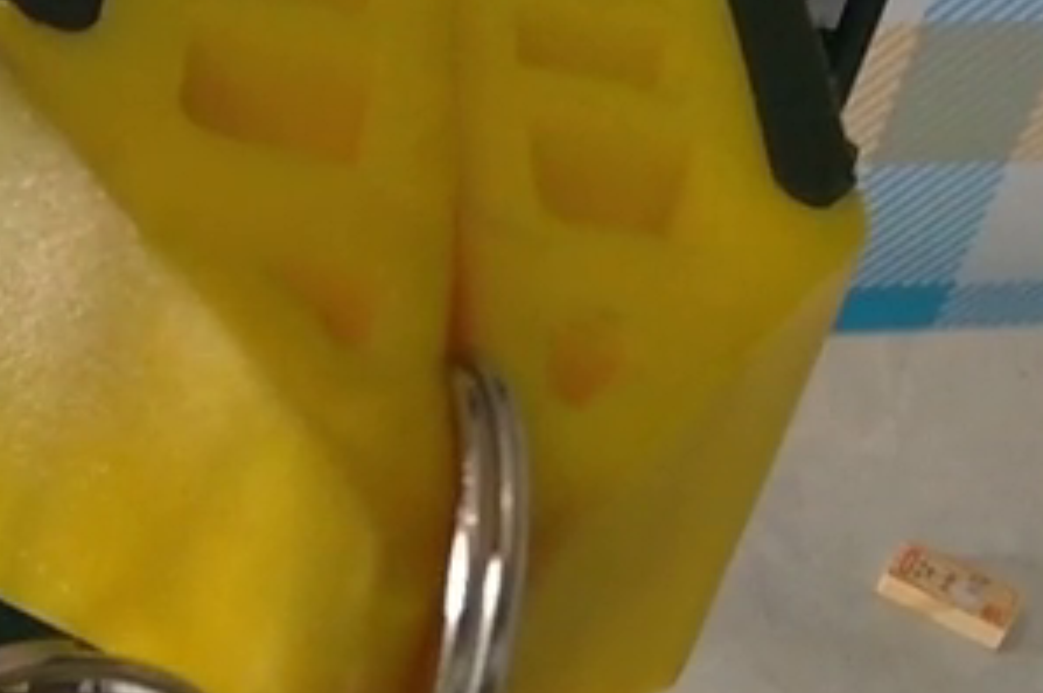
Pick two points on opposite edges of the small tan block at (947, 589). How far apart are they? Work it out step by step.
Physical span ≈ 6.5 cm
Edge pixels: (886, 559), (1018, 625)
Span in pixels = √((1018 - 886)² + (625 - 559)²) = 148 px
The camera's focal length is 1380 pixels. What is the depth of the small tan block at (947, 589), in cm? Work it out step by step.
Distance from the camera = focal length × physical span / span in pixels = 1380 × 6.5 / 148 = 60.6 cm
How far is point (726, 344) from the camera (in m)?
0.069
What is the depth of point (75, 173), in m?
0.065
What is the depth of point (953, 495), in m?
0.707
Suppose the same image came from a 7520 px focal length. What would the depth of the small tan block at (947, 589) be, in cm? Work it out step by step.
Distance from the camera = focal length × physical span / span in pixels = 7520 × 6.5 / 148 = 330.3 cm
